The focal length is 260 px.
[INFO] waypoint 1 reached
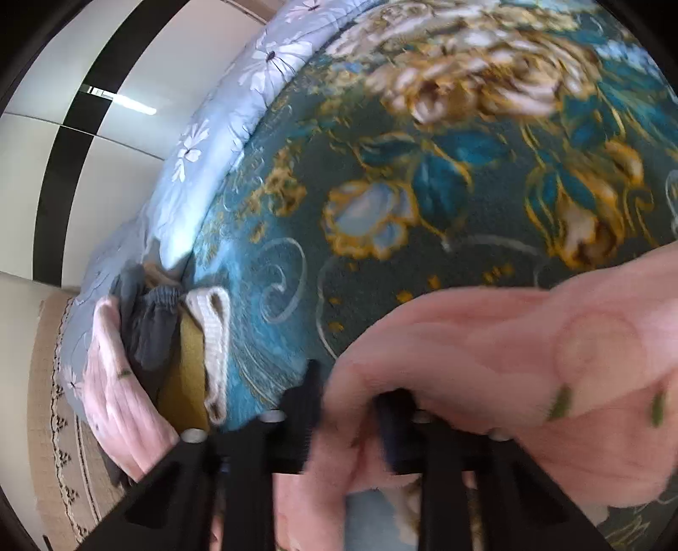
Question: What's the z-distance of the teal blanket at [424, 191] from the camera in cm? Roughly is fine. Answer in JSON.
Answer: {"value_cm": 16}

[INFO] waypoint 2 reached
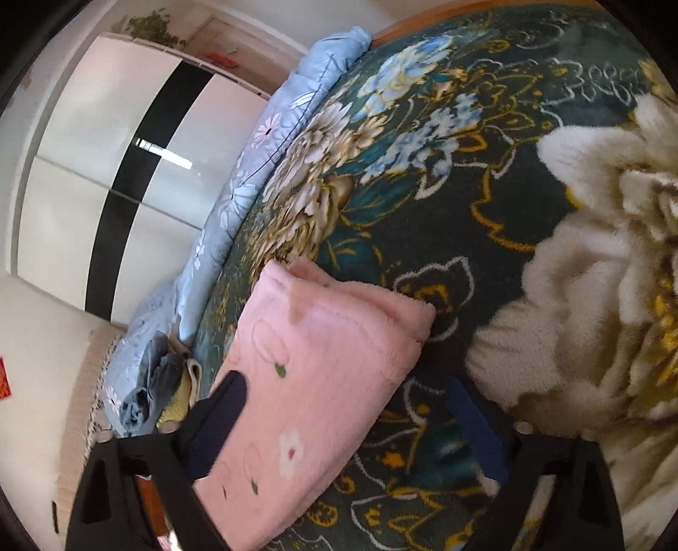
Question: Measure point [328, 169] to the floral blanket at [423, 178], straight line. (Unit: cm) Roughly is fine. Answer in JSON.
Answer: {"value_cm": 18}

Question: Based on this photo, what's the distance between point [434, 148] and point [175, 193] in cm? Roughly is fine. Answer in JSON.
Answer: {"value_cm": 184}

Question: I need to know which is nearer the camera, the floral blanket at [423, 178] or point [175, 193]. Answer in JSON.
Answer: {"value": "floral blanket at [423, 178]"}

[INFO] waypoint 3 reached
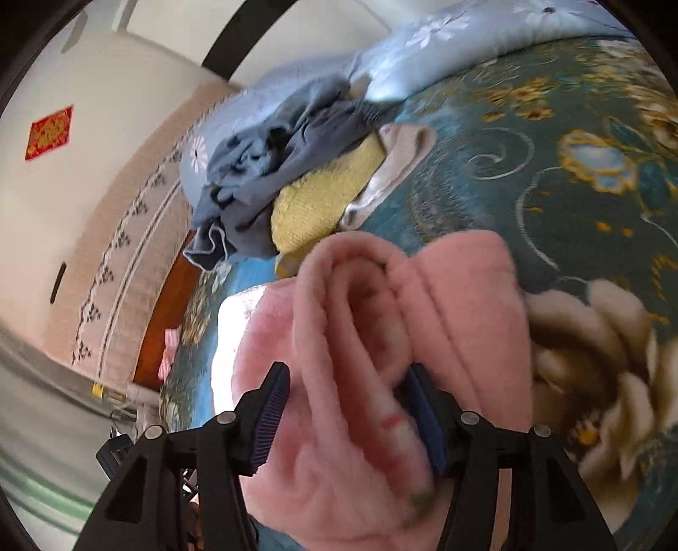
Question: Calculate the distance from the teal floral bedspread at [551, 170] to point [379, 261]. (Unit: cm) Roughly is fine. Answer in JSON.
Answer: {"value_cm": 18}

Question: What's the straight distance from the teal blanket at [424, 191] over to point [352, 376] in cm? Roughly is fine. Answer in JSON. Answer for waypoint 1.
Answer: {"value_cm": 13}

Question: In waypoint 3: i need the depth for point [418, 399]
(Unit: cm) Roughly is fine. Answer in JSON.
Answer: {"value_cm": 9}

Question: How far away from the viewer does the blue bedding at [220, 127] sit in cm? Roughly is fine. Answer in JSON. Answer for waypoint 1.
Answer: {"value_cm": 34}

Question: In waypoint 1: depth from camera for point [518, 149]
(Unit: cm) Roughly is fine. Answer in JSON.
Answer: {"value_cm": 12}

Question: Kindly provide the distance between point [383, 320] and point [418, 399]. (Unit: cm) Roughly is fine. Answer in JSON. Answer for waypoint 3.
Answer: {"value_cm": 4}

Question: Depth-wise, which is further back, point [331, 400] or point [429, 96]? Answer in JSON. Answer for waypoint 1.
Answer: {"value": "point [429, 96]"}

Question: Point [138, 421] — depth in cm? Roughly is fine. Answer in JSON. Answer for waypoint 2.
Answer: {"value_cm": 41}

